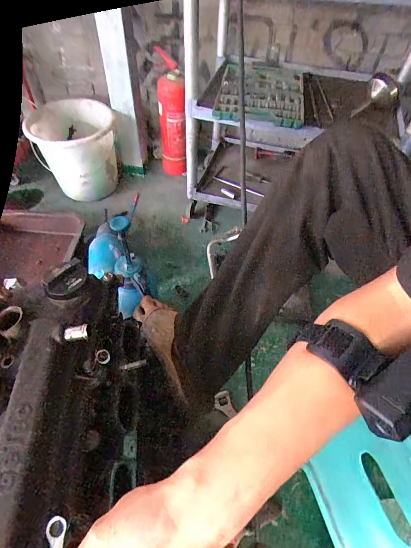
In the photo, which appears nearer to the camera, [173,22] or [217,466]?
[217,466]

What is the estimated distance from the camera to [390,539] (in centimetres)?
48.1

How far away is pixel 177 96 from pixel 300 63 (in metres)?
0.720

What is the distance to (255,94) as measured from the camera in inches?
45.06

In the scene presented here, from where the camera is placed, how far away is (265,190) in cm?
150.4

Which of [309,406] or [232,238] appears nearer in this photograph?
[309,406]

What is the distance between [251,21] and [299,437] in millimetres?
1226

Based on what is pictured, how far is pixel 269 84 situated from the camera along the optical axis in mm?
1158

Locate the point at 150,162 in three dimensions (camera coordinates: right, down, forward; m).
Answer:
(-0.262, -0.529, 1.513)

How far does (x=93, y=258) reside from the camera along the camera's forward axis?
43.42 inches

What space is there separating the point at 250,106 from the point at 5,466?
107.7 centimetres

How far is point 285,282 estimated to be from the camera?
527 mm

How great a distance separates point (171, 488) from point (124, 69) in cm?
129.8

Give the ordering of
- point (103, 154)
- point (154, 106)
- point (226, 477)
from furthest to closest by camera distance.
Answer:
point (154, 106) → point (103, 154) → point (226, 477)

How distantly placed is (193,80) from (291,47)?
29.02 inches

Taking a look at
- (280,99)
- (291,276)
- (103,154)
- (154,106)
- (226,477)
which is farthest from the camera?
(154,106)

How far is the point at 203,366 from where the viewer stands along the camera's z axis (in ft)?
1.839

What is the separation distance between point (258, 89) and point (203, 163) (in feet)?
2.030

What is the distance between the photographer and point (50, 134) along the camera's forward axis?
4.562ft

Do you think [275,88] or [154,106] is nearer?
[275,88]

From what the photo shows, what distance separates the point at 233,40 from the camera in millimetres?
1027

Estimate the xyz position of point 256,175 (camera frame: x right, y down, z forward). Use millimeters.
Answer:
(234, -450, 1456)

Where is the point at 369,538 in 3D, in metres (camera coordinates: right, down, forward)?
(0.272, 0.438, 0.529)
